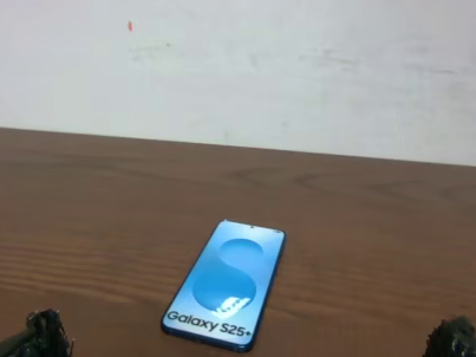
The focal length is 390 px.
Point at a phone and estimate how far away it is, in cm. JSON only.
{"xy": [214, 312], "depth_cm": 30.6}
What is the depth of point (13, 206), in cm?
43.0
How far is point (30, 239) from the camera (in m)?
0.383
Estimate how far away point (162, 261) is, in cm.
36.7
